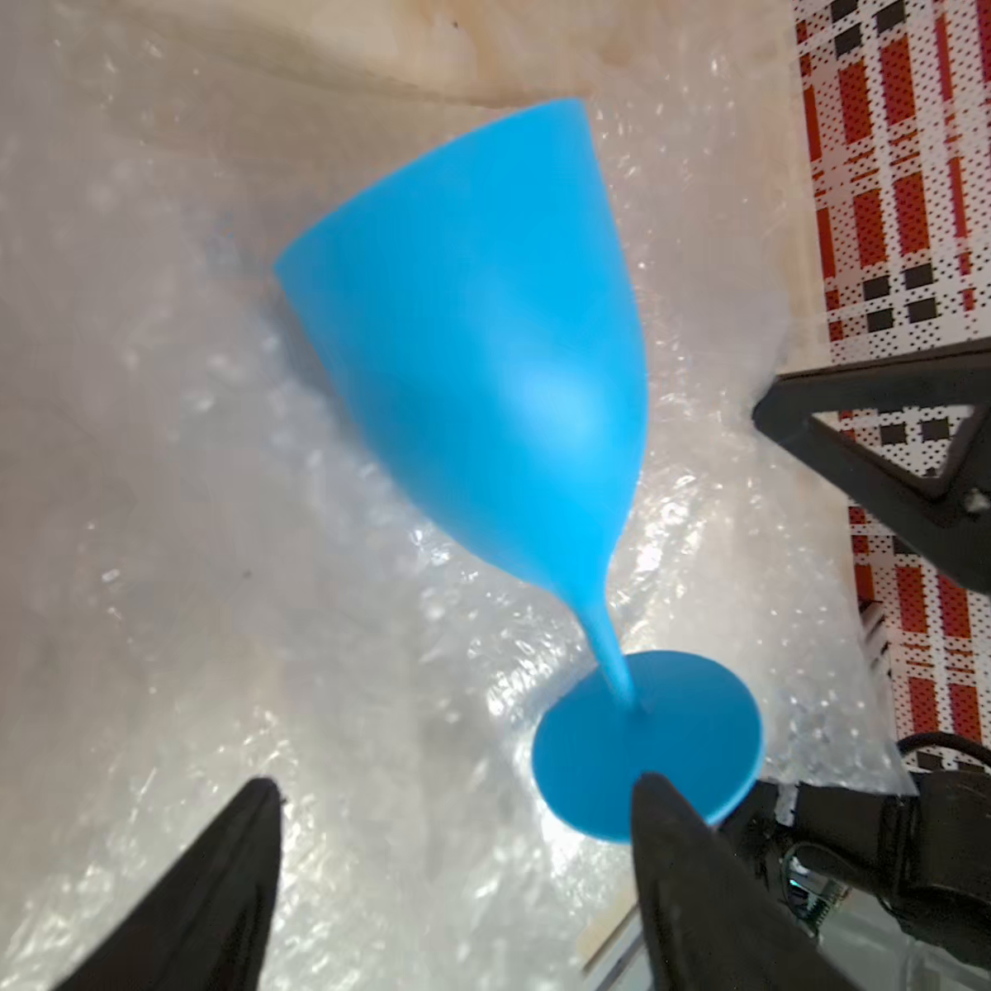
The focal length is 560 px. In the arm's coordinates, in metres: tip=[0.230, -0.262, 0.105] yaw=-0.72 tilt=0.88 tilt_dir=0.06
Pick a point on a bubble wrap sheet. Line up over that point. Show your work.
Bubble wrap sheet: at (50, 580)
Going straight down, the gripper lands at: (255, 702)
Gap right in the picture ≈ -0.050 m
Gap up in the picture ≈ 0.034 m
Picture right, in the arm's axes = (cos(yaw), sin(yaw)) = (cos(-0.72), sin(-0.72)) = (0.752, -0.659)
Picture up, in the arm's axes = (-sin(yaw), cos(yaw)) = (0.659, 0.752)
Move = gap right × picture right + gap up × picture up = -0.050 × (0.752, -0.659) + 0.034 × (0.659, 0.752) = (-0.015, 0.059) m
Target = tip + move = (0.230, -0.262) + (-0.015, 0.059) = (0.215, -0.203) m
Length of the move = √((-0.015)² + 0.059²) = 0.061 m
Lined up already (within 0.02 m)? 0.061 ≥ 0.02, so no
